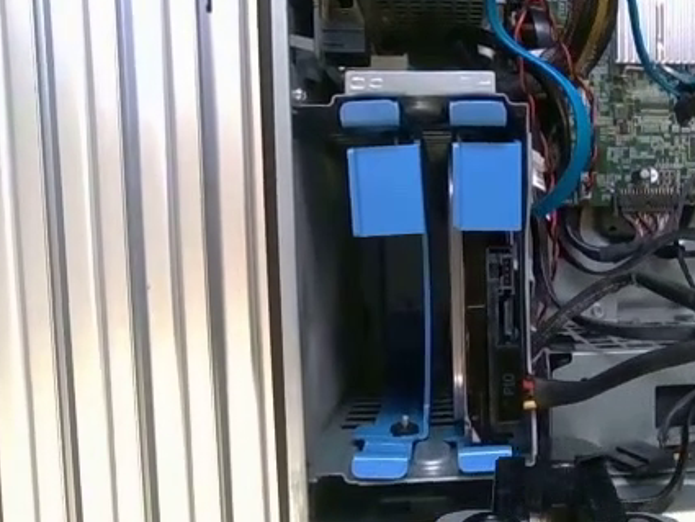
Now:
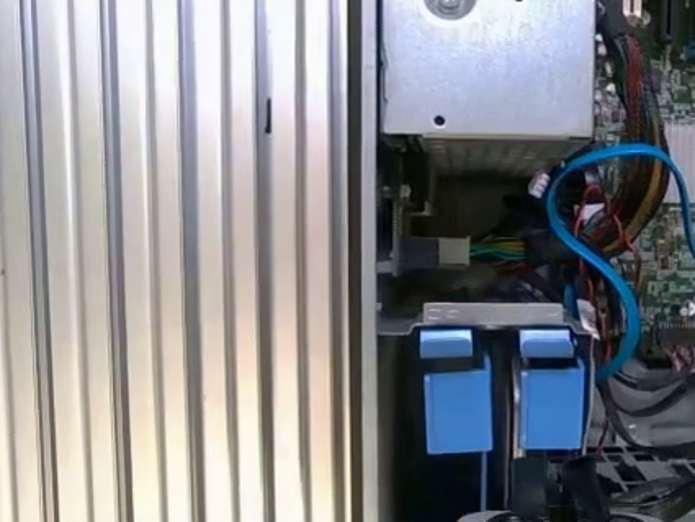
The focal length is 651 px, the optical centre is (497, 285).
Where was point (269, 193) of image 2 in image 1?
[212, 69]
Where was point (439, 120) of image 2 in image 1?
out of view
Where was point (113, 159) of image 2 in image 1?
[47, 33]
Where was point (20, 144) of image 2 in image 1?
out of view
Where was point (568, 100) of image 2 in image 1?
out of view
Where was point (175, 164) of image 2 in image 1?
[113, 38]
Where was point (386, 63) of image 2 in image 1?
out of view
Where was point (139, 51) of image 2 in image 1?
out of view
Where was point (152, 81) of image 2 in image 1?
out of view
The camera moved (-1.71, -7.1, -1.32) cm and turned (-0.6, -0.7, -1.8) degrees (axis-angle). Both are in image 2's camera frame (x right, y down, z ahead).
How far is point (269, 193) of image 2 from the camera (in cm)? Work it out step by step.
In image 1: (212, 69)
Lens distortion: small
Without the rotation = (212, 69) rotated by (0.6, 0.7, 1.8) degrees = (227, 54)
Disparity in y = 54 - 193 = -139 px
Pixels from centre = 54 - 285 = -231 px
Depth = (focal length · move down - pixels from centre · move ahead) / disparity = (651 · (-7.1) - (-231) · (-1.32)) / (-139) = (-4622.1 - 304.92) / (-139) = -4927.02 / (-139) = 35.4 cm
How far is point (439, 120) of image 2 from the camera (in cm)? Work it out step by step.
In image 1: out of view, so can't triangulate
Estimated depth ≈ 18.7 cm
